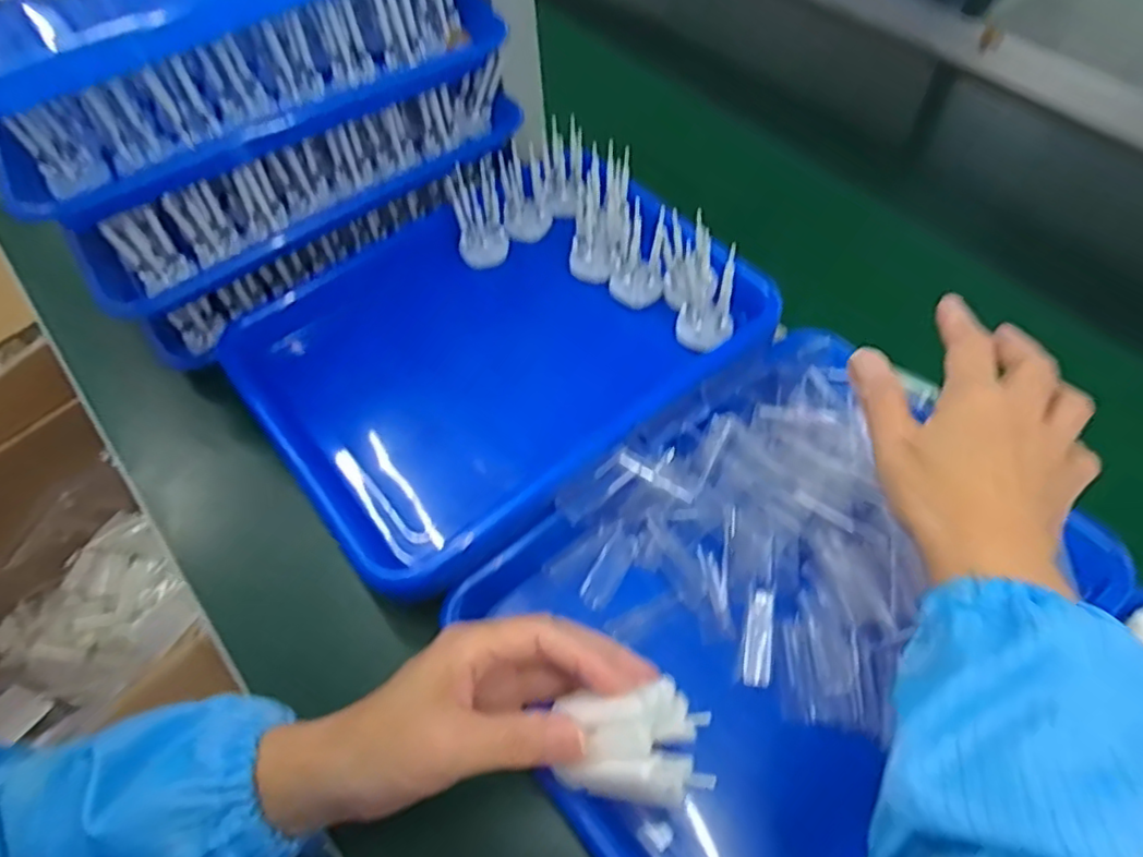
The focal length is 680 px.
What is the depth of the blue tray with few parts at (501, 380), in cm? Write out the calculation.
Endpoints: (342, 549), (763, 274)
Real size ≈ 36.3 cm
Size in pixels = √((763 - 342)² + (549 - 274)²) = 503 px
Distance = focal length · real size / size in pixels = 680 · 36.3 / 503 = 49.1 cm
